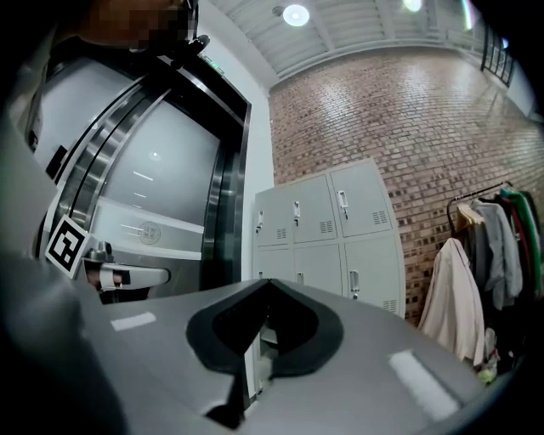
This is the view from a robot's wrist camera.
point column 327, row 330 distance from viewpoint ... 4 cm
